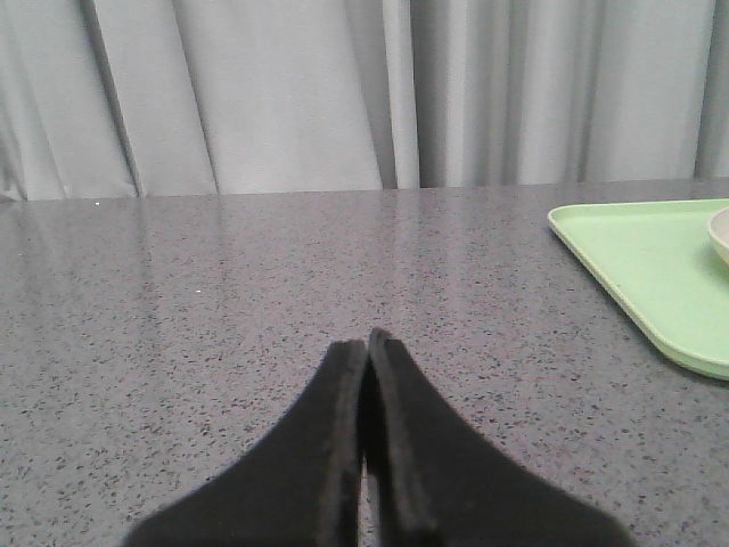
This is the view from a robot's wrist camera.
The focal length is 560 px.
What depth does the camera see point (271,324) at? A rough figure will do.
It's 14 inches away.

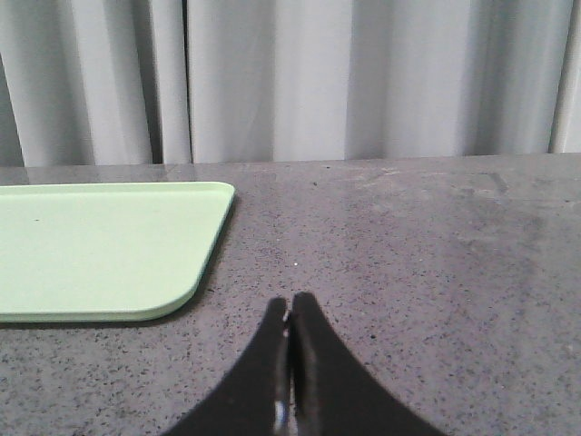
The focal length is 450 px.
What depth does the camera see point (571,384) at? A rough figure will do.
It's 9 inches away.

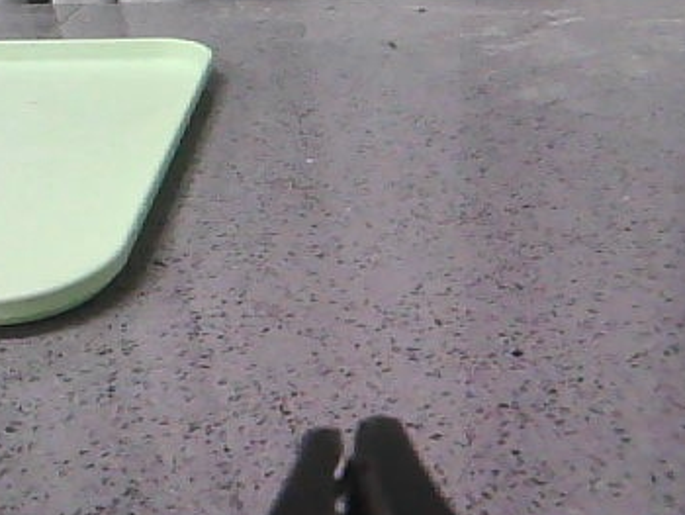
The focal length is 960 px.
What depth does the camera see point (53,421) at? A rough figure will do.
It's 10 inches away.

